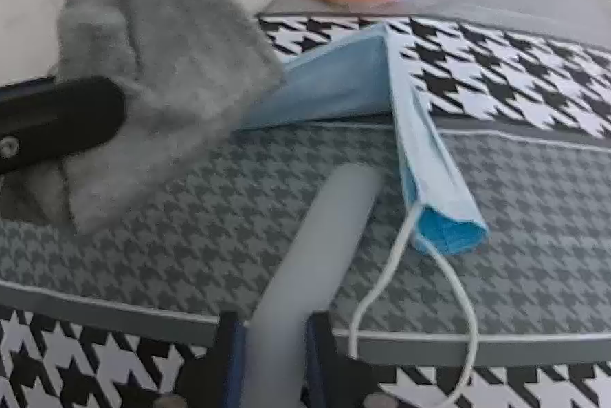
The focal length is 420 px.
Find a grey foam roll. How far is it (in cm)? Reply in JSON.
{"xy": [304, 284], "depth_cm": 12.3}
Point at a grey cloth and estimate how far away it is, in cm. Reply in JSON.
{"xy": [148, 20], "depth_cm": 9.7}
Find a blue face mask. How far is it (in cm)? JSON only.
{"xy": [361, 73], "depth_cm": 14.9}
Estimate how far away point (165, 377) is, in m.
0.116
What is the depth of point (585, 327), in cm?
10.8
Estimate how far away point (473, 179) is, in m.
0.153
